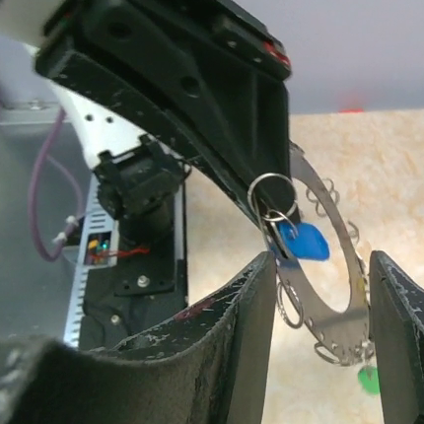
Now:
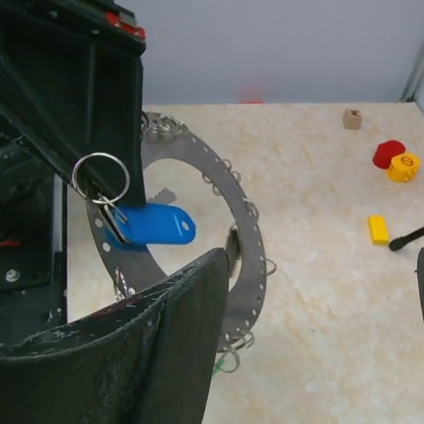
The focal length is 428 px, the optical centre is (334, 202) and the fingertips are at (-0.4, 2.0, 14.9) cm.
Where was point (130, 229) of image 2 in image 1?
[295, 245]
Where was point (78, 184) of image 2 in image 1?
[251, 202]
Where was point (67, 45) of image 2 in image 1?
[234, 71]
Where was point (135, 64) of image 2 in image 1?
[281, 88]
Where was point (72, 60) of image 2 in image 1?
[236, 85]
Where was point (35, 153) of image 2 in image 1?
[206, 171]
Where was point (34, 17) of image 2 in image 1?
[217, 46]
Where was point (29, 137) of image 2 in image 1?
[205, 157]
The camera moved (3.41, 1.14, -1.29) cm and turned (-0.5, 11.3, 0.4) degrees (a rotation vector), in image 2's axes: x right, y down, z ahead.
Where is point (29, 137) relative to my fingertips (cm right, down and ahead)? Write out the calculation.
Match in image 1: (205, 157)
Lens distortion: too large to triangulate
Estimated depth: about 18.4 cm
Right of the camera: about -13.3 cm
Down from the camera: about -2.8 cm
From the fingertips = (right, down, depth) - fingertips = (-13.3, -2.8, 18.4) - (-0.4, 2.0, 14.9) = (-12.9, -4.8, 3.5) cm
Would the fingertips close on that exact spot? no
